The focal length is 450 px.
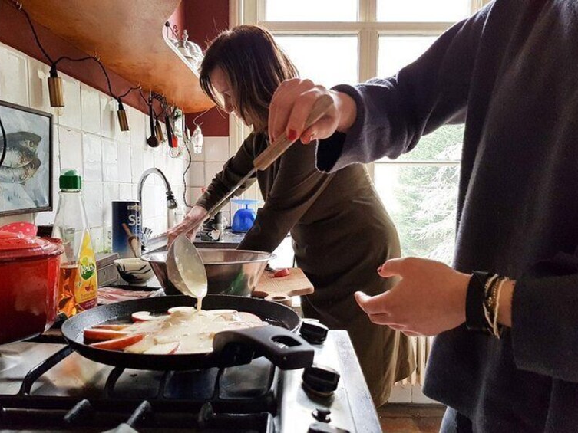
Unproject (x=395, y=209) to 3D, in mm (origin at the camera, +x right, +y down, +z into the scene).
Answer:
(647, -42, 2761)

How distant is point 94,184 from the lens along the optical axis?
139cm

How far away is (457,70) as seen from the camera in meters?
0.73

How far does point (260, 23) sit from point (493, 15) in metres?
2.24

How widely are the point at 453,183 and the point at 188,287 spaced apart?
226 cm

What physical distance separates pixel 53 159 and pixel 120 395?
79 centimetres

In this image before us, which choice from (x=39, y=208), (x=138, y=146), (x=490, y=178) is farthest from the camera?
(x=138, y=146)

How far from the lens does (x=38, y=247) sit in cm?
61

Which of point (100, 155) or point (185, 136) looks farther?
point (185, 136)

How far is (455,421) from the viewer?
656 millimetres

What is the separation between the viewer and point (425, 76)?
2.53 feet

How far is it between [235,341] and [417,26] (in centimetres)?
261

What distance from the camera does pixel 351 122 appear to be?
2.43ft

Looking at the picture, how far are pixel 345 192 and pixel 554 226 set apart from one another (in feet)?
3.09

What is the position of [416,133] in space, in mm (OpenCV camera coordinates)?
(229, -149, 818)

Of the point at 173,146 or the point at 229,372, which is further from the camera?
the point at 173,146

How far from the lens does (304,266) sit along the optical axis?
1529 millimetres

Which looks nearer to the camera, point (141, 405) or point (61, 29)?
point (141, 405)

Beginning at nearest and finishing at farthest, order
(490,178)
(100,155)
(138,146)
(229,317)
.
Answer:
(490,178), (229,317), (100,155), (138,146)

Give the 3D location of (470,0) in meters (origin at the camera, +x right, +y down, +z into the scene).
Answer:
(1.08, -1.28, 2.70)

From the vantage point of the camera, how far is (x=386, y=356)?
1.44 metres

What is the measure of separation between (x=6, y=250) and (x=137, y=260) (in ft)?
2.04

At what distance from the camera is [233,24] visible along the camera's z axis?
8.63 feet
